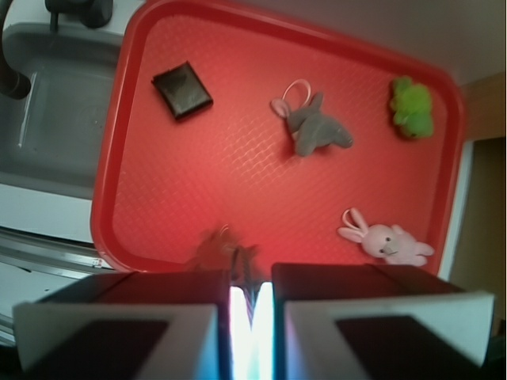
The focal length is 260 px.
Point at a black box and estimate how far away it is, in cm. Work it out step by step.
Position in the image: (181, 89)
Opposite edges: (169, 70), (195, 111)
Apparent size = sqrt((195 - 169)^2 + (111 - 70)^2) = 49 px
Actual size: about 4.7 cm
Distance from the camera = focal length * actual size / apparent size = 260 * 4.7 / 49 = 24.9 cm
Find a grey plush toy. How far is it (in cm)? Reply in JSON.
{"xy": [315, 130], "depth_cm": 24.7}
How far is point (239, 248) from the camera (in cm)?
29.3
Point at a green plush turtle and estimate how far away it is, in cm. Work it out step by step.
Position in the image: (412, 107)
Opposite edges: (409, 77), (413, 138)
Apparent size = sqrt((413 - 409)^2 + (138 - 77)^2) = 61 px
Actual size: about 7.3 cm
Distance from the camera = focal length * actual size / apparent size = 260 * 7.3 / 61 = 31.1 cm
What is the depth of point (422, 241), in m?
0.33
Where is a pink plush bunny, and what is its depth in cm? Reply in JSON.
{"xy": [387, 241], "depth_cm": 29.0}
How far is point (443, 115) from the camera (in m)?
0.32
